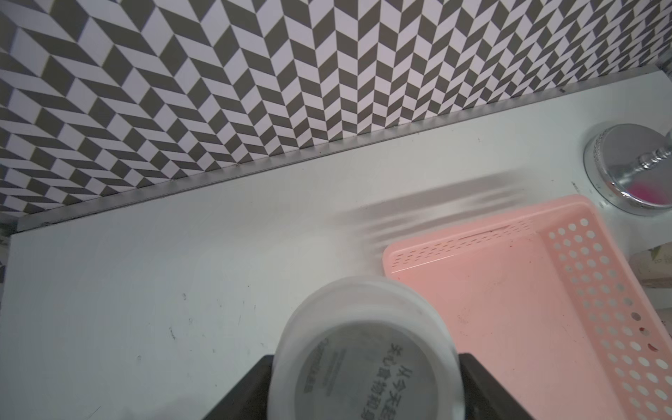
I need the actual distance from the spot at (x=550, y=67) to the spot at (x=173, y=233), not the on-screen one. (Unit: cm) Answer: My estimate is 63.1 centimetres.
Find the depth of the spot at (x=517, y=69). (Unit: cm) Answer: It's roughly 36.1 centimetres from the lens.
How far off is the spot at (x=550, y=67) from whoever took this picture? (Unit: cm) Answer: 37.4 centimetres, roughly.
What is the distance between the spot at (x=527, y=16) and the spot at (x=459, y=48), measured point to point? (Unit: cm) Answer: Just about 8.5 centimetres.
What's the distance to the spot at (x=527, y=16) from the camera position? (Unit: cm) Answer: 29.4 centimetres or so.
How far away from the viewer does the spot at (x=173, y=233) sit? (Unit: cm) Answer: I'd say 35.1 centimetres.
